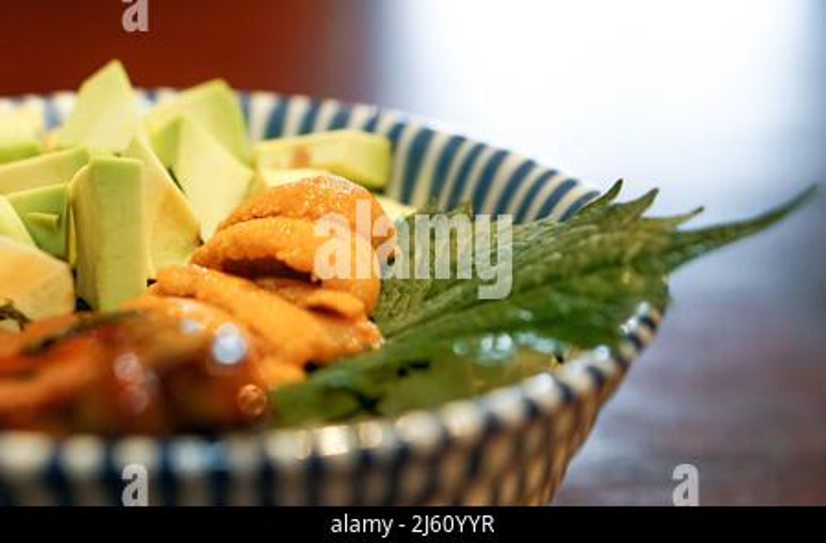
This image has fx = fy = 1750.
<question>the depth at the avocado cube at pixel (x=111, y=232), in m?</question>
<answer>0.270 m.</answer>
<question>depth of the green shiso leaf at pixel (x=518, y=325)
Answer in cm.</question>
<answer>23.8 cm.</answer>
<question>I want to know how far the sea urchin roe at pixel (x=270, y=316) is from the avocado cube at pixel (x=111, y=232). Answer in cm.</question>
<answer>4.2 cm.</answer>
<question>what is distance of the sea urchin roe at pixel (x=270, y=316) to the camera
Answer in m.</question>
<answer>0.240 m.</answer>
